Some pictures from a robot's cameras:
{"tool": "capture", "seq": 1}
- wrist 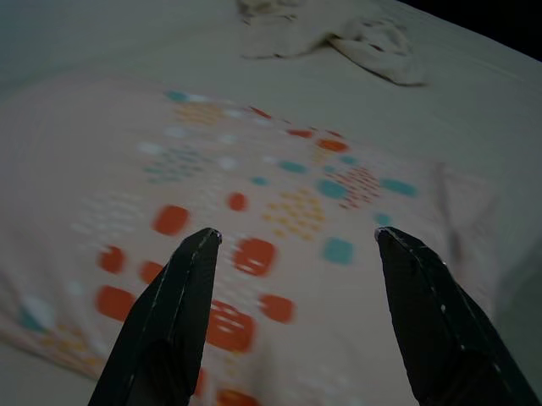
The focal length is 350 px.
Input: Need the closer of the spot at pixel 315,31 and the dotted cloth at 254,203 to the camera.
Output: dotted cloth at 254,203
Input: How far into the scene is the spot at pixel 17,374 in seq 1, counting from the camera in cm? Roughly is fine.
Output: 38
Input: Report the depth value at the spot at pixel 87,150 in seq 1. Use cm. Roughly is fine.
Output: 37
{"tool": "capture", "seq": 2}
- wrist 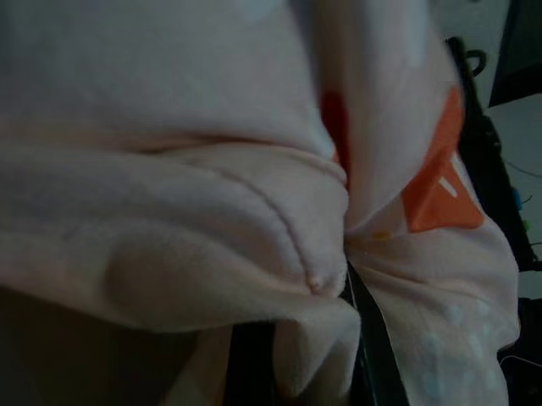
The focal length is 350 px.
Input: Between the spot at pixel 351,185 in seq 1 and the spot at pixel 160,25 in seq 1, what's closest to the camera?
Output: spot at pixel 351,185 in seq 1
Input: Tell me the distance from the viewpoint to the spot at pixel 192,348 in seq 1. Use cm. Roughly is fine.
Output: 8
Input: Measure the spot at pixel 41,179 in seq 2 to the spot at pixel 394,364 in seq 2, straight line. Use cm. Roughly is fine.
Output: 7
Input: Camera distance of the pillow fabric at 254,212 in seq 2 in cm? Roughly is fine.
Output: 6
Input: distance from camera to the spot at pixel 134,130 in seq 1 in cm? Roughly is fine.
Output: 39
